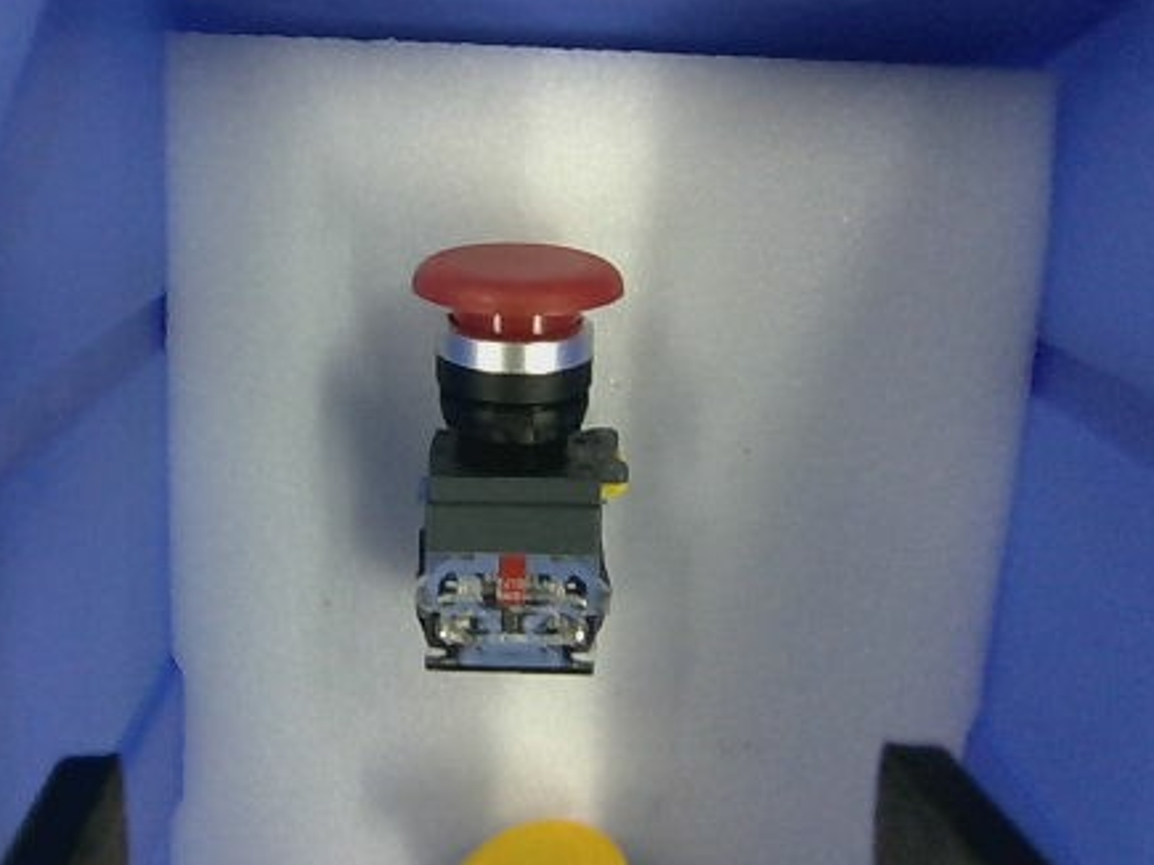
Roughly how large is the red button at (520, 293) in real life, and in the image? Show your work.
True span ≈ 3.8 cm
Opposite edges: (417, 293), (622, 293)
Span in pixels = 622 − 417 = 205 px
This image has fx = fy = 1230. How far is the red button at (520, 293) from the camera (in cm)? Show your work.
Distance = focal length × true span / span in pixels = 1230 × 3.8 / 205 = 22.8 cm
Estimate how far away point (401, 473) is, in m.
0.259
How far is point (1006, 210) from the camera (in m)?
0.238
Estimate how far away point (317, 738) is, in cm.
27.2
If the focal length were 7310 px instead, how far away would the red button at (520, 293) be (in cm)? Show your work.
Distance = focal length × true span / span in pixels = 7310 × 3.8 / 205 = 135.5 cm
